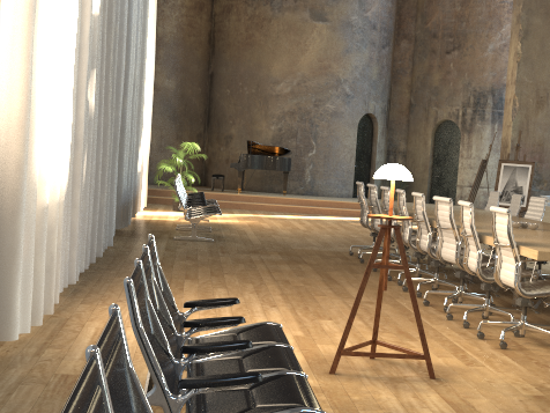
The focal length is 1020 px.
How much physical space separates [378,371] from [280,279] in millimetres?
4515

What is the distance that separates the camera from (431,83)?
27.7 meters

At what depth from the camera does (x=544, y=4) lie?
20.1 meters

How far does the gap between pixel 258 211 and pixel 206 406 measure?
19.9 metres

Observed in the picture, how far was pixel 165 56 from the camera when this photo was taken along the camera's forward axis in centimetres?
2637

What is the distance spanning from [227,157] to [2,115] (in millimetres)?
21078

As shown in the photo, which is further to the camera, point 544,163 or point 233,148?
point 233,148

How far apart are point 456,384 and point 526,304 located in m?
1.73

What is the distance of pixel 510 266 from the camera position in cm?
747

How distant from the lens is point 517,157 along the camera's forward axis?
18.7 metres

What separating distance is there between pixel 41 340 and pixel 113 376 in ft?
14.3

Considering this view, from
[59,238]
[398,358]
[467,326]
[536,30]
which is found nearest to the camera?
[398,358]

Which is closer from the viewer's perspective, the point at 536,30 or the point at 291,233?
the point at 291,233

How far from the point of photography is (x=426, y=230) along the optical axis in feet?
33.0

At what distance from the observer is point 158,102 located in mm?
26351

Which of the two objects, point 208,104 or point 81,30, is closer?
point 81,30

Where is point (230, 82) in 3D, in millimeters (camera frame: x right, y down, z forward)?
(-1136, -3226, 27018)

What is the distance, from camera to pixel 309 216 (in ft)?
74.4

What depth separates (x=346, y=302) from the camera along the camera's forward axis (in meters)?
9.22

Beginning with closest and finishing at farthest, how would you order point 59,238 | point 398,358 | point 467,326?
point 398,358
point 59,238
point 467,326

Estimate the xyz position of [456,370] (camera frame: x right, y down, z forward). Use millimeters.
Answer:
(1159, 1047, 6366)

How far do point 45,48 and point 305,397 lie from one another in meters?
3.73

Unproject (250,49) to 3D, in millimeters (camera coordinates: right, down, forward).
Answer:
(-613, -4044, 26610)
